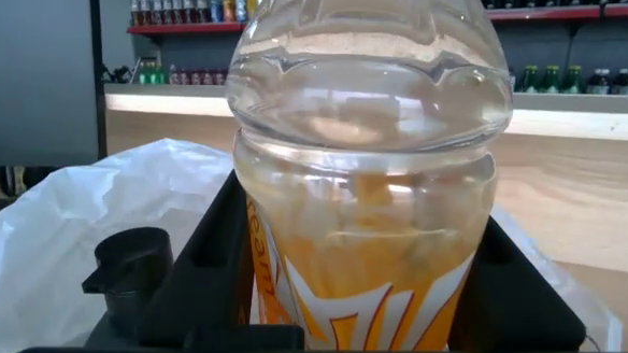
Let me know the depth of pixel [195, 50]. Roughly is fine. 2.10 metres
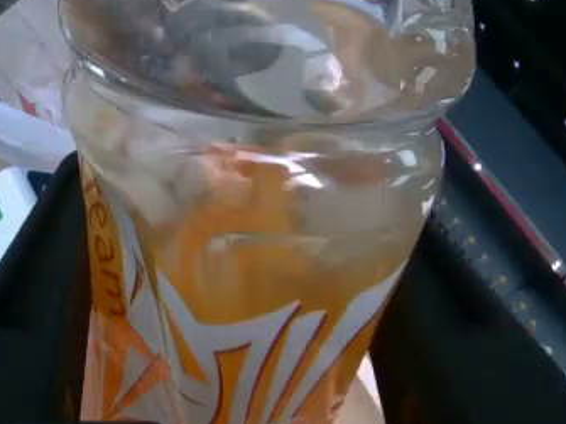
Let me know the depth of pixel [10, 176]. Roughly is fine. 0.40 metres
